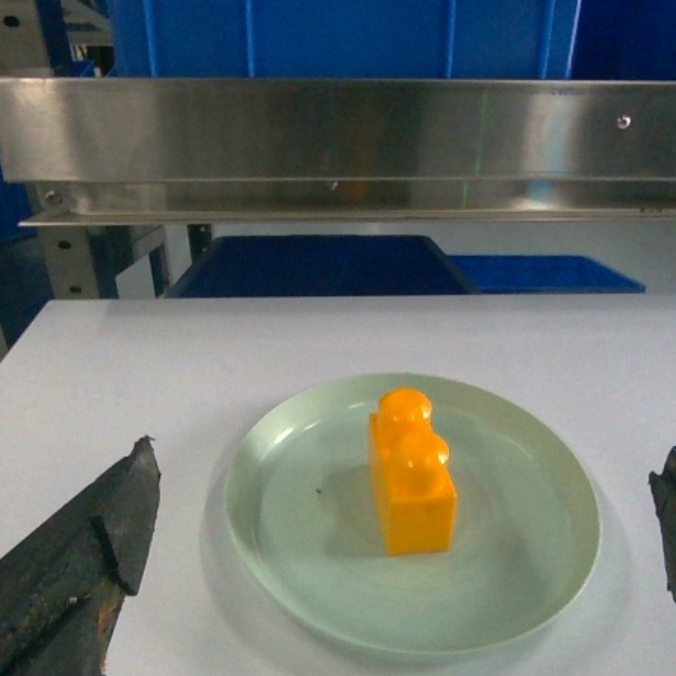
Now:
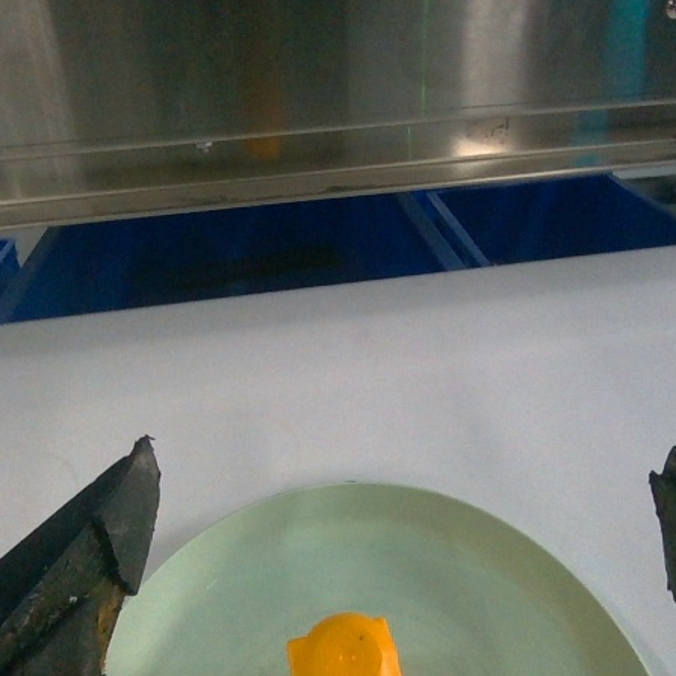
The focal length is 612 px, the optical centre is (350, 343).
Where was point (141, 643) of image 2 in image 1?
[280, 438]
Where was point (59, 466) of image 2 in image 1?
[223, 368]
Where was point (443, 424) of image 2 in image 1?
[470, 368]
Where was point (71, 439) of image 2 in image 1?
[230, 356]
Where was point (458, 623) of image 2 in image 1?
[469, 453]
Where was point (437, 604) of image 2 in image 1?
[457, 444]
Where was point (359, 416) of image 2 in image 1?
[415, 360]
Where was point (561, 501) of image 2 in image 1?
[543, 410]
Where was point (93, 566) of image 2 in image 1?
on the gripper
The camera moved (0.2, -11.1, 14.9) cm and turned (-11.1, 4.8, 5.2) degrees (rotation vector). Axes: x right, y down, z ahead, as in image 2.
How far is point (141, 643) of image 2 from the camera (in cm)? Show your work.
In image 1: (280, 438)
Lens distortion: small
With the camera's turn undone = (280, 438) rotated by (11.1, -4.8, -5.2) degrees = (232, 327)
Shift in y = 327 - 643 = -316 px
Pixels from centre = 327 - 343 = -16 px
Depth = (focal length * move down - pixels from centre * move ahead) / shift = (612 * (-11.1) - (-16) * 14.9) / (-316) = (-6793.2 - (-238.4)) / (-316) = -6554.8 / (-316) = 20.7 cm
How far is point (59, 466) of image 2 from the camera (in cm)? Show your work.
In image 1: (223, 368)
Lens distortion: small
With the camera's turn undone = (223, 368) rotated by (11.1, -4.8, -5.2) degrees = (164, 262)
Shift in y = 262 - 466 = -204 px
Pixels from centre = 262 - 343 = -81 px
Depth = (focal length * move down - pixels from centre * move ahead) / shift = (612 * (-11.1) - (-81) * 14.9) / (-204) = (-6793.2 - (-1206.9)) / (-204) = -5586.3 / (-204) = 27.4 cm
